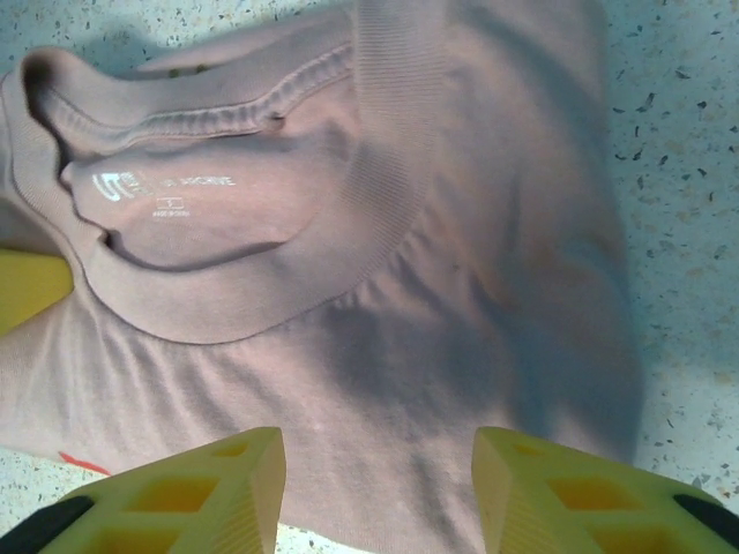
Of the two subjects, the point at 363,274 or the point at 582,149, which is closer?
the point at 582,149

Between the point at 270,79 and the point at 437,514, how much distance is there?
151 mm

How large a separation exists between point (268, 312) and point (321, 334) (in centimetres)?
2.2

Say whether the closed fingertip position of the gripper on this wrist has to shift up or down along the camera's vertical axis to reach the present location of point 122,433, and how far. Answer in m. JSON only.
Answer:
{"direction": "down", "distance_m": 0.027}

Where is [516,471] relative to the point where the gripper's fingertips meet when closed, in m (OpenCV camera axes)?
(0.021, -0.005, -0.023)

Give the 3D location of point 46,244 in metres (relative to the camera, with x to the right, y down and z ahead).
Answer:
(-0.140, -0.016, 0.193)

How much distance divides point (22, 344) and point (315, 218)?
151 mm

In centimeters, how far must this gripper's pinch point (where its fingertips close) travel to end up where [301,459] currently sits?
6.9

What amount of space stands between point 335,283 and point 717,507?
113mm

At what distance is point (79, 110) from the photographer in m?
0.182

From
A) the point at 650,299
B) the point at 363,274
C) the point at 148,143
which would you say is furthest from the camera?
the point at 148,143

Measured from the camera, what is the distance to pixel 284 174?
152 mm

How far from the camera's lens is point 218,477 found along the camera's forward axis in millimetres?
70

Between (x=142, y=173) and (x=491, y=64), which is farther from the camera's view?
(x=142, y=173)

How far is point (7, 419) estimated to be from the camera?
0.203 m

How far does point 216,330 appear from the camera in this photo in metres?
0.165

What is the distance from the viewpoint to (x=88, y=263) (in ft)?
0.612

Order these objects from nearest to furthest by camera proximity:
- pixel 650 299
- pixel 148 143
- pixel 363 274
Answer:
1. pixel 650 299
2. pixel 363 274
3. pixel 148 143

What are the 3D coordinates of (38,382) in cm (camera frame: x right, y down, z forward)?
(-14.6, 4.4, 19.6)

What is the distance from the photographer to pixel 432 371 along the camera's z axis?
0.138 meters

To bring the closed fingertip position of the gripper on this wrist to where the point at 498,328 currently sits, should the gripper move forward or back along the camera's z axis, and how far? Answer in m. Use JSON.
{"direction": "forward", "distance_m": 0.041}

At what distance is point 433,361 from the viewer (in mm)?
138

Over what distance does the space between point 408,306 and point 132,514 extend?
0.097 metres

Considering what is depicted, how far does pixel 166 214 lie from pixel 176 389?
67 mm

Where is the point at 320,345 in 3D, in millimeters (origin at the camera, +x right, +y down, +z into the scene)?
(-17, 21, 151)

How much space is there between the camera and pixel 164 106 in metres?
0.167

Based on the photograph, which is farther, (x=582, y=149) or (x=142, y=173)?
(x=142, y=173)
